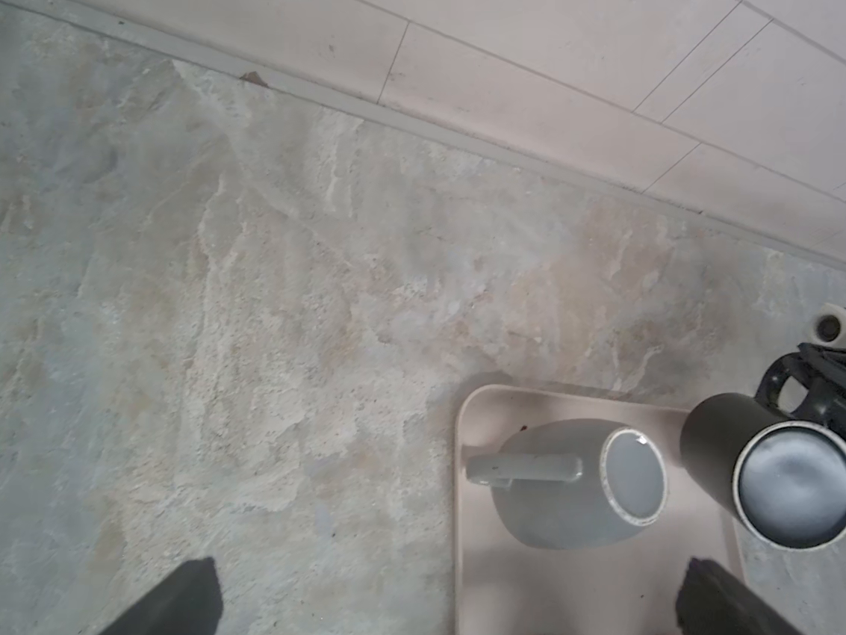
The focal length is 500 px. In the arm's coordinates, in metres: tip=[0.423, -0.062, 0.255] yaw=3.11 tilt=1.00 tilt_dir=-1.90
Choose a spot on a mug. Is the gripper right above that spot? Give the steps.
Mug: at (576, 478)
Going straight down, the gripper lands at: (268, 578)
Gap right in the image ≈ 0.156 m
Gap up in the image ≈ 0.047 m
Image right, in the arm's axes = (cos(yaw), sin(yaw)) = (cos(3.11), sin(3.11)) = (-1.000, 0.032)
Image up, in the arm's axes = (-sin(yaw), cos(yaw)) = (-0.032, -1.000)
Move = gap right * image right + gap up * image up = 0.156 * (-1.000, 0.032) + 0.047 * (-0.032, -1.000) = (-0.158, -0.042) m
Goal = tip + move = (0.423, -0.062) + (-0.158, -0.042) = (0.265, -0.104) m
Distance to move = sqrt((-0.158)^2 + (-0.042)^2) = 0.163 m
Lined up (within 0.02 m)? 0.163 >= 0.02, so no
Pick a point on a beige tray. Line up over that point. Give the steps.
Beige tray: at (596, 596)
Going straight down, the gripper lands at: (268, 578)
Gap right in the image ≈ 0.238 m
Gap up in the image ≈ -0.016 m
Image right, in the arm's axes = (cos(yaw), sin(yaw)) = (cos(3.11), sin(3.11)) = (-1.000, 0.032)
Image up, in the arm's axes = (-sin(yaw), cos(yaw)) = (-0.032, -1.000)
Move = gap right * image right + gap up * image up = 0.238 * (-1.000, 0.032) + (-0.016) * (-0.032, -1.000) = (-0.237, 0.024) m
Goal = tip + move = (0.423, -0.062) + (-0.237, 0.024) = (0.186, -0.038) m
Distance to move = sqrt((-0.237)^2 + 0.024^2) = 0.238 m
Lined up before the move (within 0.02 m)? 0.238 >= 0.02, so no
